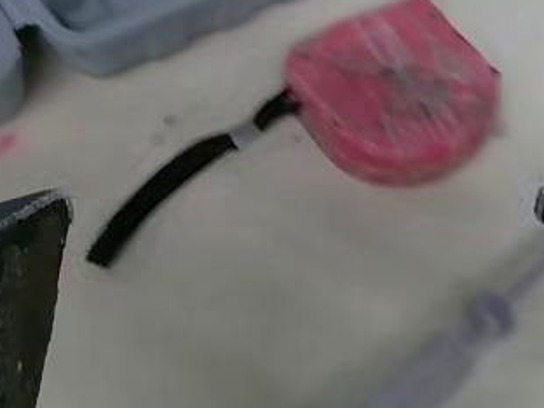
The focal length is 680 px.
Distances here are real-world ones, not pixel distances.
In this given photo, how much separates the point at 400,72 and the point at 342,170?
0.035m

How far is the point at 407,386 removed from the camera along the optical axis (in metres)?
0.175

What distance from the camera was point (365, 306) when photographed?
191mm

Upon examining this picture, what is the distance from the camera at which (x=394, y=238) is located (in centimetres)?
20.6

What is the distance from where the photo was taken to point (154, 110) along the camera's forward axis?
0.731ft

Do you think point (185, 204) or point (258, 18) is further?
point (258, 18)

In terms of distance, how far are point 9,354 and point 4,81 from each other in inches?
5.50

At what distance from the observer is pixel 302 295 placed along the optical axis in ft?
0.631

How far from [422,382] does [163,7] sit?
13.6cm

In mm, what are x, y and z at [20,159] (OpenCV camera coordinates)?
(-78, -14, 207)

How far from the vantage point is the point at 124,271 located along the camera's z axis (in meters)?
0.192

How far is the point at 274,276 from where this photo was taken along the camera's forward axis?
0.196m

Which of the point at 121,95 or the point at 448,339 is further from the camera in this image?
the point at 121,95

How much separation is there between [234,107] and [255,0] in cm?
4.2

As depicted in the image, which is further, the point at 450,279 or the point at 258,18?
the point at 258,18

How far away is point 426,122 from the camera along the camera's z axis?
0.202m

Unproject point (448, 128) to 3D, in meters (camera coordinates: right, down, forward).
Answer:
(0.051, -0.022, 0.201)

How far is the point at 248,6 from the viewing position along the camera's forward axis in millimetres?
237

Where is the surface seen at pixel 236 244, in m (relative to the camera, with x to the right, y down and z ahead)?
(-0.011, 0.012, 0.201)

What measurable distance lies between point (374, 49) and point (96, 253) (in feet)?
0.345

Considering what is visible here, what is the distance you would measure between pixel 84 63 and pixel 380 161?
0.097 metres
